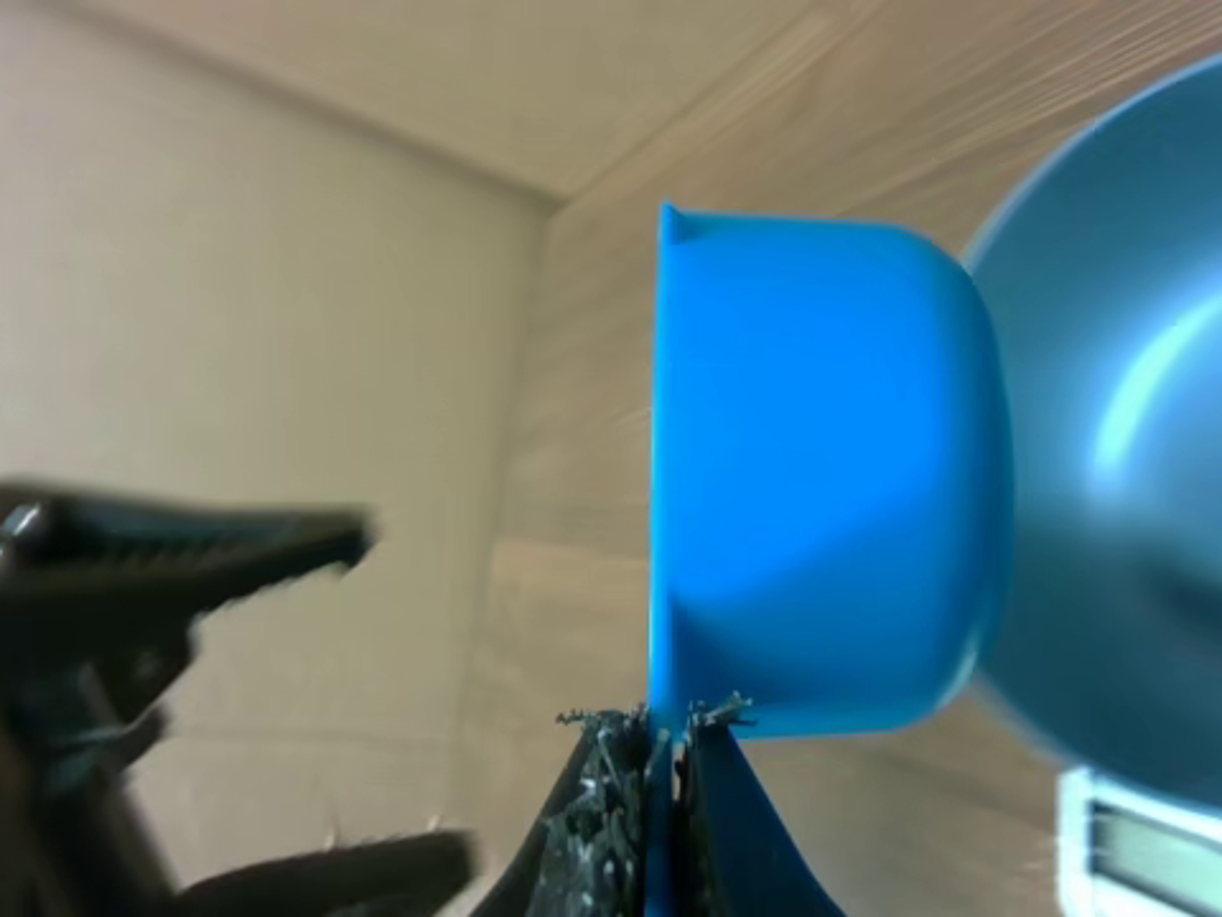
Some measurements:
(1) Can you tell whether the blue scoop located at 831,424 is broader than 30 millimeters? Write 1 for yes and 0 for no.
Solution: 1
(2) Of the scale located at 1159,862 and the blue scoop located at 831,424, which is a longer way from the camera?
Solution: scale
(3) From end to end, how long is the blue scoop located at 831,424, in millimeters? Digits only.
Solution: 65
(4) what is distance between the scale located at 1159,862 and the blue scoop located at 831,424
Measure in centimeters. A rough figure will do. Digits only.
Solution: 23
